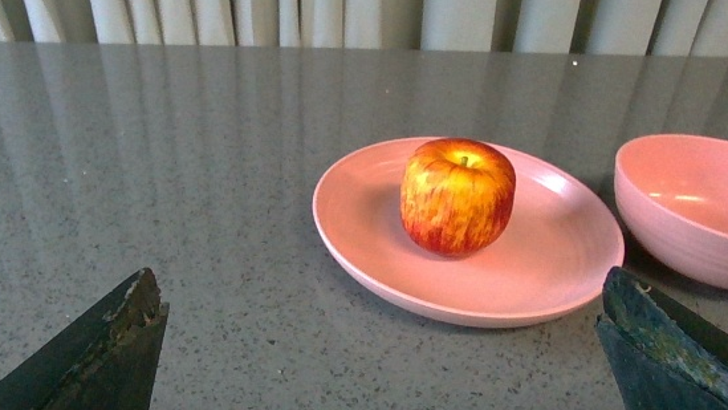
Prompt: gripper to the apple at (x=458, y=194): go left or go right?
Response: right

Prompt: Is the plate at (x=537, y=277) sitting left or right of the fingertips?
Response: right

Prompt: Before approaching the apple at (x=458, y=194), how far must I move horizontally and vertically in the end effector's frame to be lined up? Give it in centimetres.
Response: right by 6.7cm; down by 9.5cm

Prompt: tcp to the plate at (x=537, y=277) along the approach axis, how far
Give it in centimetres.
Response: about 16.5cm

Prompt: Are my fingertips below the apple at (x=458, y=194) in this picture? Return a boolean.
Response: true

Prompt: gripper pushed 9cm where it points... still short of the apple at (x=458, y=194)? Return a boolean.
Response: true

